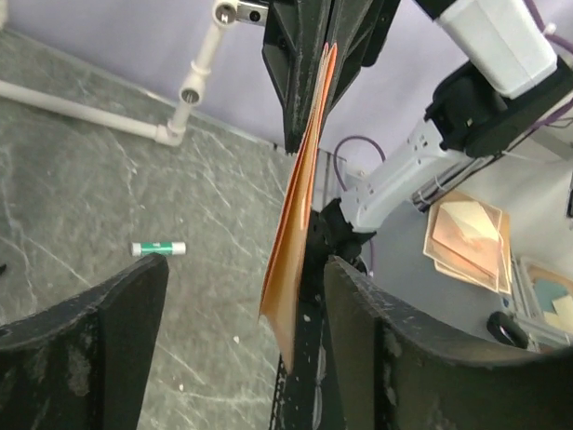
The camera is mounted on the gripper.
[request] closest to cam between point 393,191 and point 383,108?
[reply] point 393,191
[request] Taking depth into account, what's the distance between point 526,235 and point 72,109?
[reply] 55 inches
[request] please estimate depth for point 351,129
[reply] 35 inches
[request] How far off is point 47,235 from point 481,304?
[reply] 33 inches
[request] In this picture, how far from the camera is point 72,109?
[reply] 27 inches
